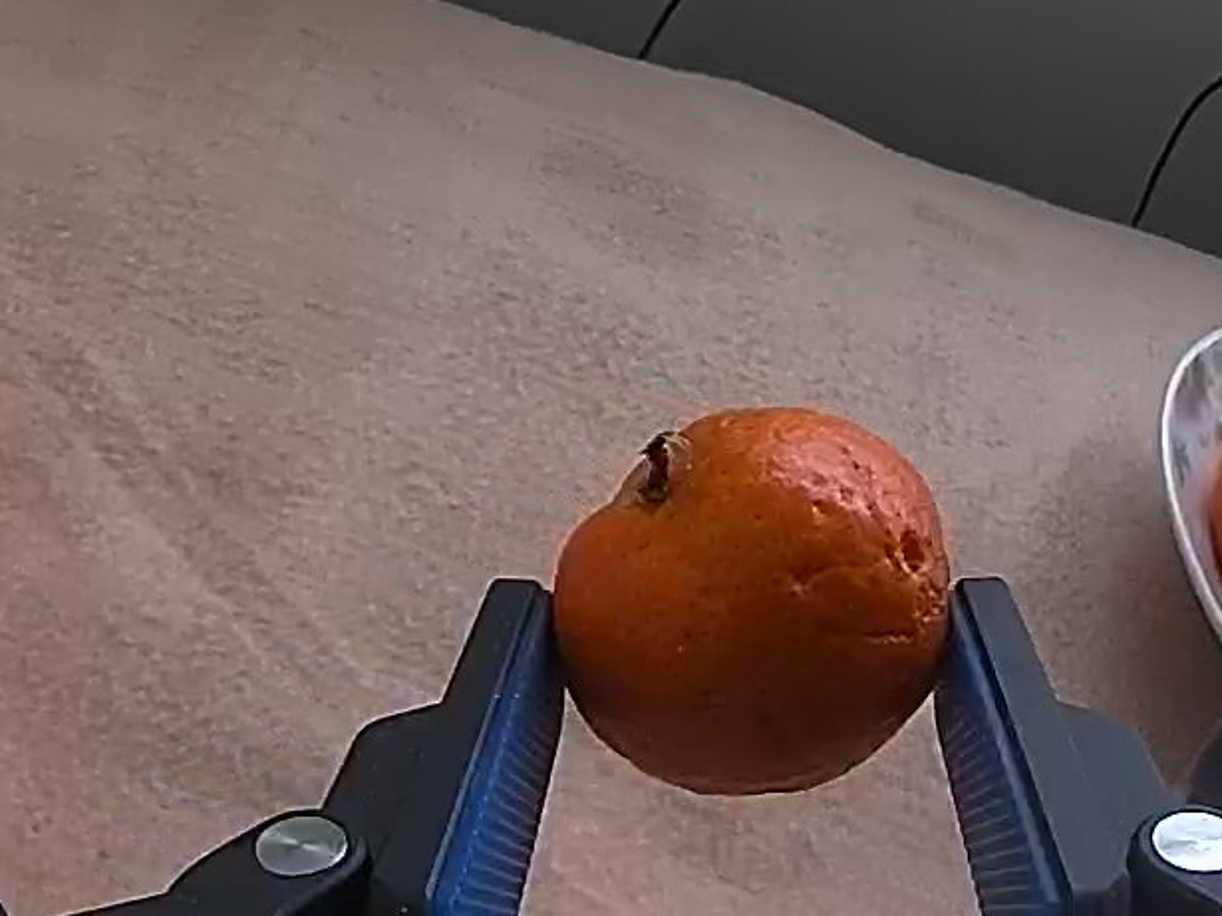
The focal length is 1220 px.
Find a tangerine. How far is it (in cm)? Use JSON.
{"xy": [750, 593], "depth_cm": 10.5}
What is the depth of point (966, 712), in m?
0.104
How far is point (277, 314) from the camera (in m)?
0.240
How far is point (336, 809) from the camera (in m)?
0.084
